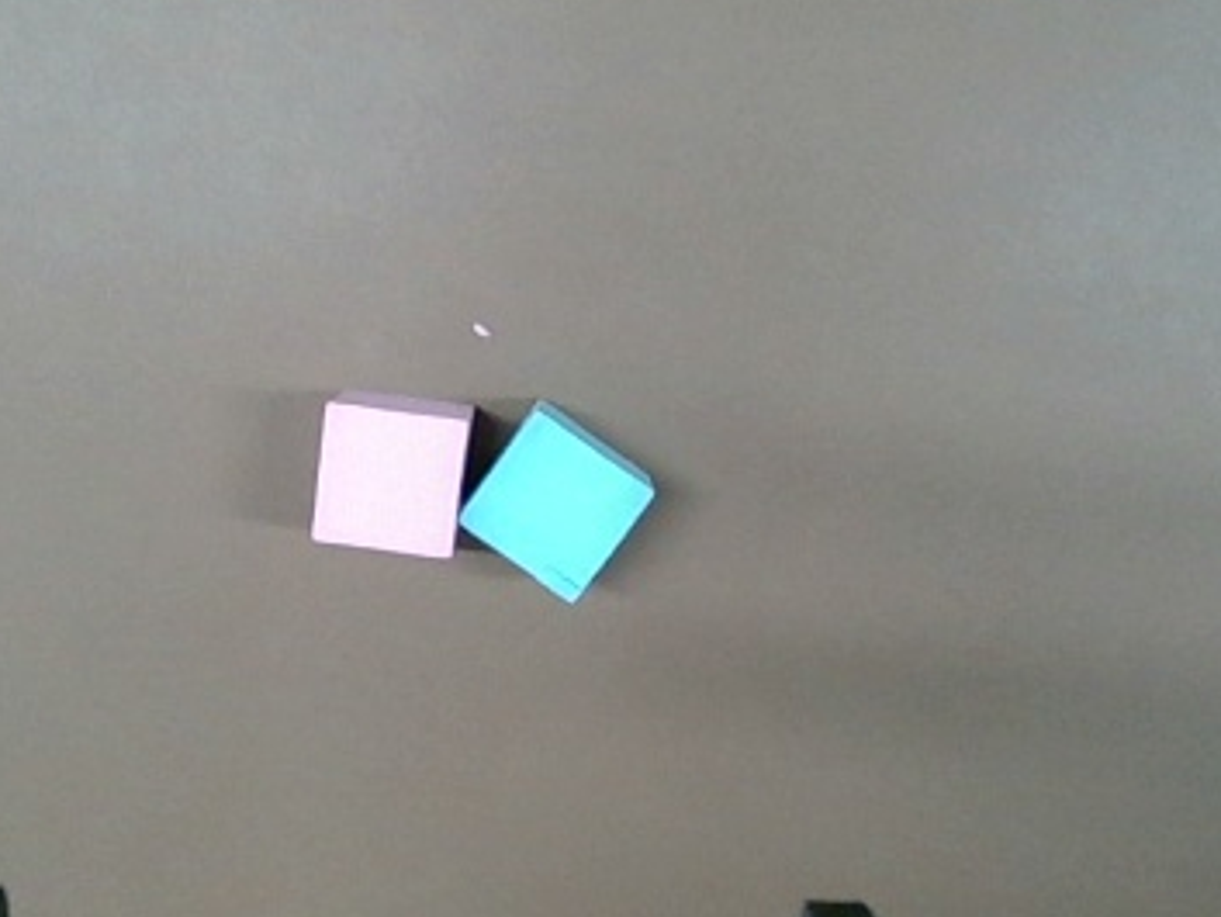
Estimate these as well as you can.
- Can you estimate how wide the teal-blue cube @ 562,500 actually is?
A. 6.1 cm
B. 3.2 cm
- A. 6.1 cm
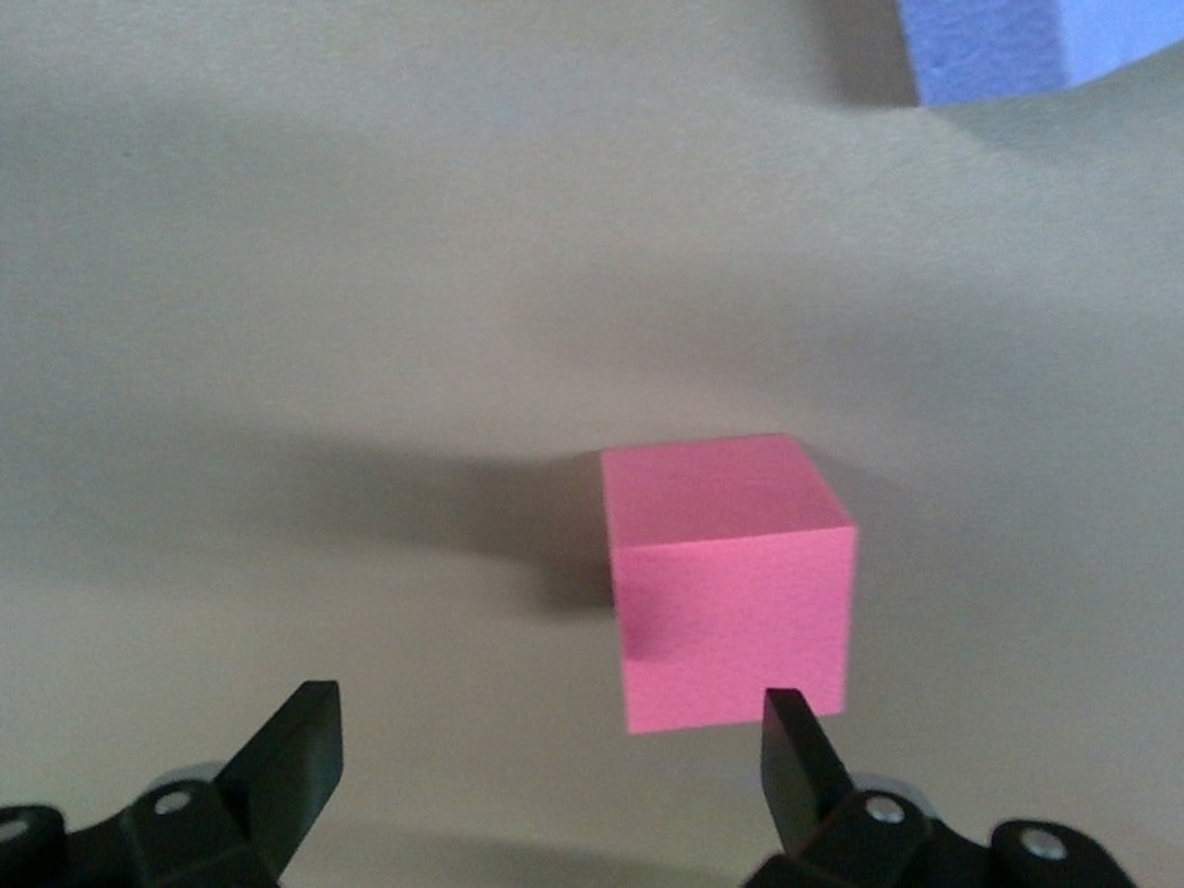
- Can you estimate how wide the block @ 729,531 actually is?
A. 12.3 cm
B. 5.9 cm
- B. 5.9 cm
